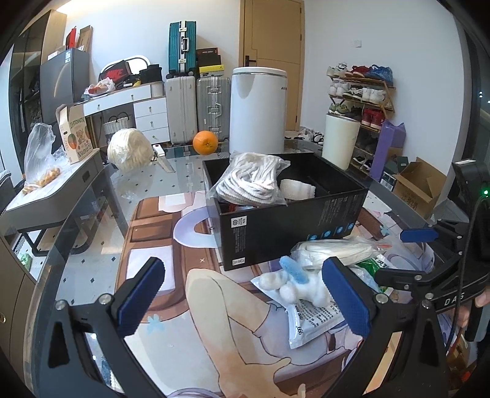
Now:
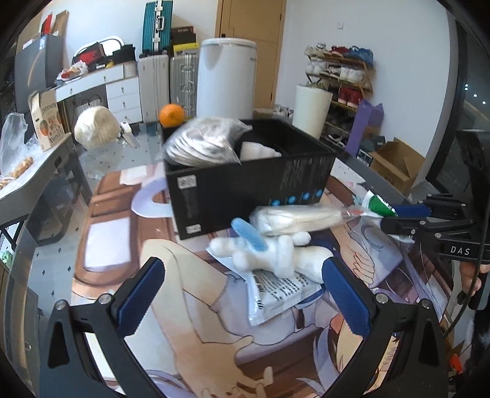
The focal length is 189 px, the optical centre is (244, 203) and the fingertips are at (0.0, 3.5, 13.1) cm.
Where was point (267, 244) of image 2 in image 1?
[308, 277]
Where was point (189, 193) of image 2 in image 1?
[239, 231]
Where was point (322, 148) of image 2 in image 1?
[356, 184]
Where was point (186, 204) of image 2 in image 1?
[235, 240]
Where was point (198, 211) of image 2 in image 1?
[244, 246]
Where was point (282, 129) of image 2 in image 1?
[314, 161]
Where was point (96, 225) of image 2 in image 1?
[136, 250]
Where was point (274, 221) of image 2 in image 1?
[316, 258]
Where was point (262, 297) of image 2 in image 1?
[301, 324]
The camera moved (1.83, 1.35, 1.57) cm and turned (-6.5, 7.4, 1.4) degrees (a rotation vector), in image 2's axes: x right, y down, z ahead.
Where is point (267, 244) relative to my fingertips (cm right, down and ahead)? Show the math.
In image 1: (308, 277)
Lens distortion: too large to triangulate
Depth by eye ~ 13.5 cm
Right of the camera = (x - centre x) * depth / focal length = (267 - 244) * 13.5 / 189 = 1.6 cm
Down from the camera = (y - centre y) * depth / focal length = (244 - 203) * 13.5 / 189 = 2.9 cm
From the fingertips = (right, down, depth) - fingertips = (1.6, 2.9, 13.5) - (0.0, 3.5, 13.1) = (1.6, -0.6, 0.4) cm
Would closing now pinch that exact spot? maybe
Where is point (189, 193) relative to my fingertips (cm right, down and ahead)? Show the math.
In image 1: (239, 231)
Lens distortion: small
Corrected for the turn = (239, 231) rotated by (6.5, -7.4, -1.4) degrees = (215, 210)
Parallax in x = 215 - 189 = 26 px
Pixels from centre = 215 - 244 = -29 px
Depth = (focal length * move right - pixels from centre * move ahead) / parallax = (189 * 1.83 - (-29) * 1.57) / 26 = (345.87 - (-45.53)) / 26 = 391.4 / 26 = 15.1 cm
Right of the camera = (x - centre x) * depth / focal length = (189 - 244) * 15.1 / 189 = -4.4 cm
Down from the camera = (y - centre y) * depth / focal length = (193 - 203) * 15.1 / 189 = -0.8 cm
From the fingertips = (right, down, depth) - fingertips = (-4.4, -0.8, 15.1) - (0.0, 3.5, 13.1) = (-4.4, -4.3, 2.0) cm
Would closing now pinch that exact spot? no
